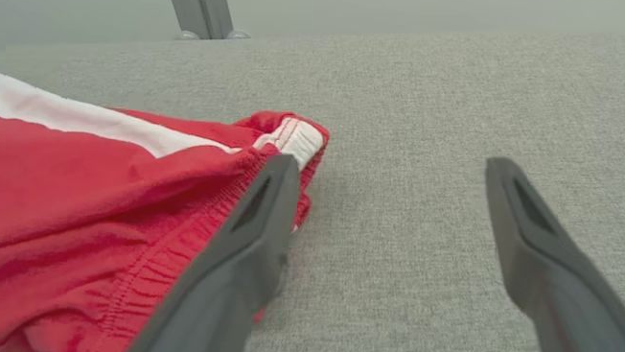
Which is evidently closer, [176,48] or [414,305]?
[414,305]

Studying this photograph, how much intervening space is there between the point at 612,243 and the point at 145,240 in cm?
20.4

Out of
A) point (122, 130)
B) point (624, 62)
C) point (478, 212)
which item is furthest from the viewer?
point (624, 62)

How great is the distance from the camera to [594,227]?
212 millimetres

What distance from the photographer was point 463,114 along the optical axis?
28.4cm

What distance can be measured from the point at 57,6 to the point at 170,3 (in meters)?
0.162

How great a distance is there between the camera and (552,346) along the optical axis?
0.231 ft

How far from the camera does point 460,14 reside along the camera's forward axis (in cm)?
65.9

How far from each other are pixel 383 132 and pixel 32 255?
0.178 meters

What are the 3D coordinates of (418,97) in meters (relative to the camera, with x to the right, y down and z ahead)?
(0.070, -0.052, 0.301)

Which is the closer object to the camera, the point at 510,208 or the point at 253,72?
the point at 510,208

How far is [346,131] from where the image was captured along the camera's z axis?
27.9 cm

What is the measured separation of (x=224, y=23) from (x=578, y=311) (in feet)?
2.306

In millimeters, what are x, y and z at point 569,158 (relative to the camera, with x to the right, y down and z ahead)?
(143, -9, 247)

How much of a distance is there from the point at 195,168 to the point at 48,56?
278mm

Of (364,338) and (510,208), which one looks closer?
(510,208)

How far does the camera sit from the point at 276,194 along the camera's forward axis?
0.096 meters

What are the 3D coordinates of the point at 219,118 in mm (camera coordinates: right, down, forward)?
(-56, -36, 298)

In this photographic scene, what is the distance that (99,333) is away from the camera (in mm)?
182

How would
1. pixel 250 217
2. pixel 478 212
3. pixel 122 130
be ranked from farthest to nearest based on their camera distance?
pixel 122 130 > pixel 478 212 > pixel 250 217

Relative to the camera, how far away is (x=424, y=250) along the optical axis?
212mm

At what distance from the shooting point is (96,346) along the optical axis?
0.179 m

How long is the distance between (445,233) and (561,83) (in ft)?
0.551
